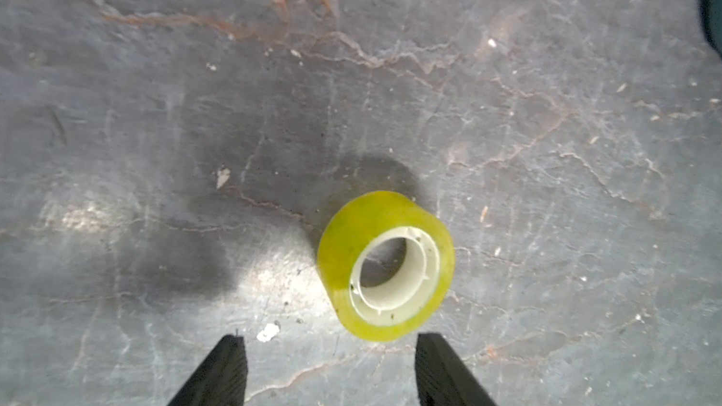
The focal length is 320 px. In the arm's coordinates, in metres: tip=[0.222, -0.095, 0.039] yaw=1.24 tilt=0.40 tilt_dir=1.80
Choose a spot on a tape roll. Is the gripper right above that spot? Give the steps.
Tape roll: pixel (383, 311)
Where the gripper would land: (297, 292)
Gap right in the image ≈ 0.029 m
Gap up in the image ≈ -0.004 m
Image right, in the arm's axes = (cos(yaw), sin(yaw)) = (cos(1.24), sin(1.24)) = (0.325, 0.946)
Image up, in the arm's axes = (-sin(yaw), cos(yaw)) = (-0.946, 0.325)
Move = gap right × image right + gap up × image up = 0.029 × (0.325, 0.946) + (-0.004) × (-0.946, 0.325) = (0.013, 0.026) m
Goal = tip + move = (0.222, -0.095) + (0.013, 0.026) = (0.235, -0.069) m
Length of the move = √(0.013² + 0.026²) = 0.029 m
Lined up (within 0.02 m)? 0.029 ≥ 0.02, so no
